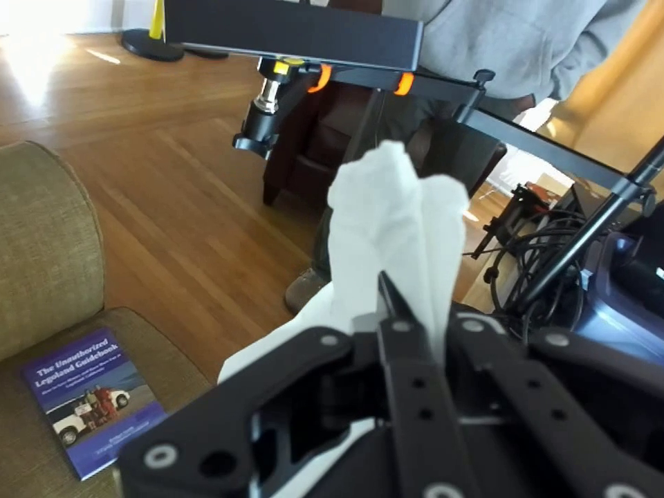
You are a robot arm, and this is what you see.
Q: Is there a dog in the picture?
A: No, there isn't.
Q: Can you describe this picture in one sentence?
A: A black gripper is up close with a white cloth-like item, while a chair with a book on it, a standing person and some mounted equipment are seen beyond.
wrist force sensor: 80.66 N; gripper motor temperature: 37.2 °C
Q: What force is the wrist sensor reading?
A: 80.66 N
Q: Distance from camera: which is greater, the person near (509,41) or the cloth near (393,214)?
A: The person.
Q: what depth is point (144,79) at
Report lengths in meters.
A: 2.58 metres.
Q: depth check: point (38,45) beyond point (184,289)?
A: Yes.
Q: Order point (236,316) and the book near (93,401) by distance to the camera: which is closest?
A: The book near (93,401).
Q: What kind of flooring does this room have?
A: Wooden floorboards
